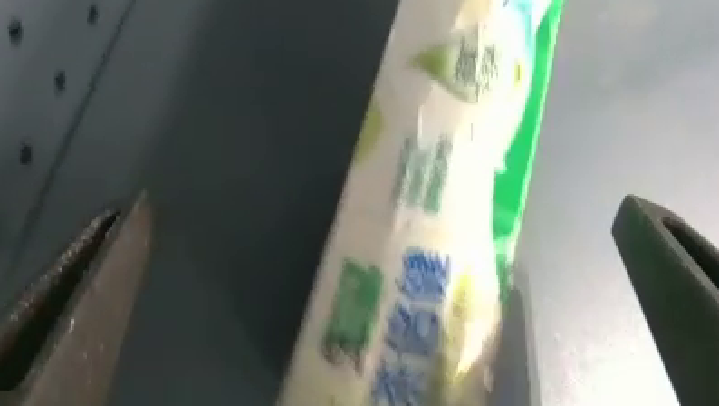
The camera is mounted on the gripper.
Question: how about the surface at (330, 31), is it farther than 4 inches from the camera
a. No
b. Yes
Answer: b. Yes

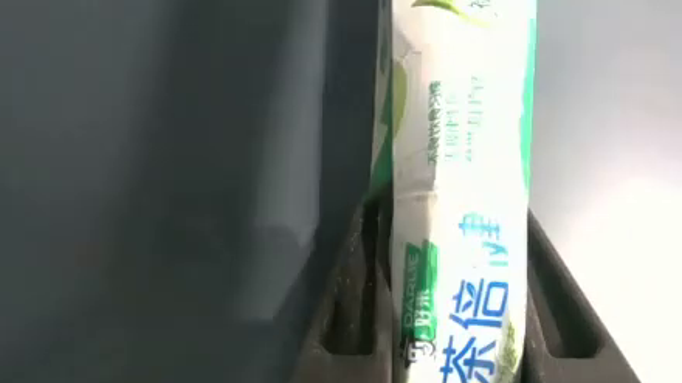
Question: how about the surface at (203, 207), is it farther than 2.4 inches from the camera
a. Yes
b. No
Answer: a. Yes

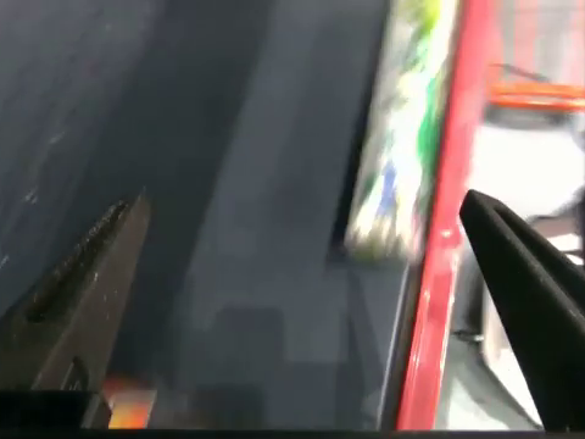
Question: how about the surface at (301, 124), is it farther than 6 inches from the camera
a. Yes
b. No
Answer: a. Yes

